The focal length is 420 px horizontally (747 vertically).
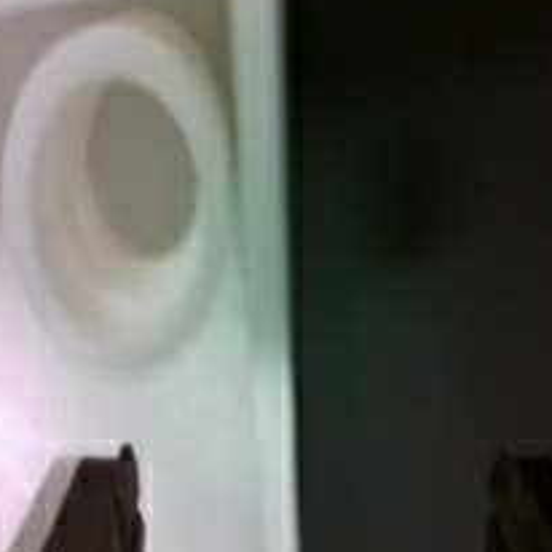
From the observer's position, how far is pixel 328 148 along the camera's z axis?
0.308ft

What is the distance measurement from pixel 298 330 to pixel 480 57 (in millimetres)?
54

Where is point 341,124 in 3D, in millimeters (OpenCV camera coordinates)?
(15, -19, 93)

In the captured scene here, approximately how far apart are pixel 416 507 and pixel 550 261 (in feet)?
0.17

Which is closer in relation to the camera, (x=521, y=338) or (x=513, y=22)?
(x=513, y=22)

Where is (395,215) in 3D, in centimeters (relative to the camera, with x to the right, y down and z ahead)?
(2.8, -0.8, 9.9)

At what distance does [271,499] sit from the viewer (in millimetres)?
114

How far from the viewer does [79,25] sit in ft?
0.27

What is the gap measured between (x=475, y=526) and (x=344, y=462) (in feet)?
0.14

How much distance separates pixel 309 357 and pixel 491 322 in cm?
4.8

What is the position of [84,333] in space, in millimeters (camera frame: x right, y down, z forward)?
(-43, 7, 97)

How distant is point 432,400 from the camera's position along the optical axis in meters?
0.11

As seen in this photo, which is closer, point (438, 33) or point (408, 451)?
point (438, 33)

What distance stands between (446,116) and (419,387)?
0.04m

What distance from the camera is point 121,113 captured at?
0.285 ft

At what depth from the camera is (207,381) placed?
10.3 centimetres

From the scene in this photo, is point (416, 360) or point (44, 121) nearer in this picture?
point (44, 121)

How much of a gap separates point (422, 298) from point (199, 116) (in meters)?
0.06

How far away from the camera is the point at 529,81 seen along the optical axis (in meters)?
0.09

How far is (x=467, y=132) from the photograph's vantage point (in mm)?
96

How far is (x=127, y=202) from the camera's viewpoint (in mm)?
91
